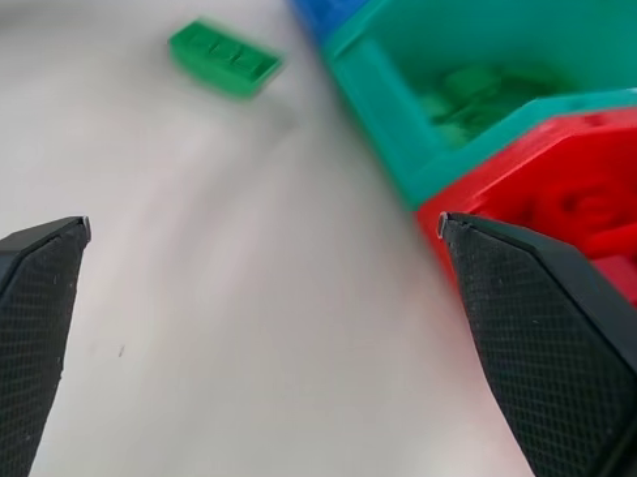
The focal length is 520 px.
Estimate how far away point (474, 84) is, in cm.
30.1
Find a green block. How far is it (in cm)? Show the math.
Location: (212, 54)
Opposite edges: (174, 36), (266, 80)
Size in the image = √((266 - 174)² + (80 - 36)²) = 102 px
Actual size ≈ 5.9 cm
Depth = focal length · actual size / size in the image = 520 · 5.9 / 102 = 30.1 cm
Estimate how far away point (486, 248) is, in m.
0.088
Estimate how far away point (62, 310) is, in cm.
8.7
